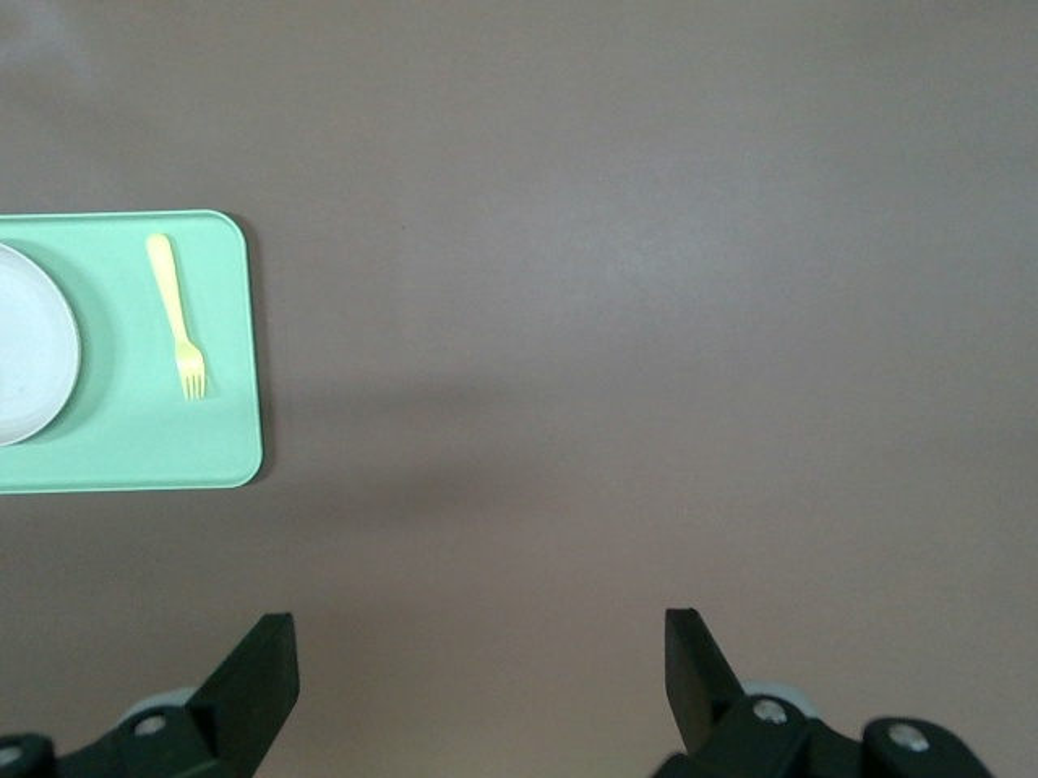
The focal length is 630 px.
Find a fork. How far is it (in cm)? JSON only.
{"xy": [159, 252], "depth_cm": 58.5}
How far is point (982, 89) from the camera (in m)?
0.572
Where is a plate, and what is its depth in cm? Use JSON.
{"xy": [38, 324], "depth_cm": 59.5}
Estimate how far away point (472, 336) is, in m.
0.604
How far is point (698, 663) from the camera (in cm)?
12.1
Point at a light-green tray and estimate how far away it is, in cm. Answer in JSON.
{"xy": [127, 430], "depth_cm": 61.3}
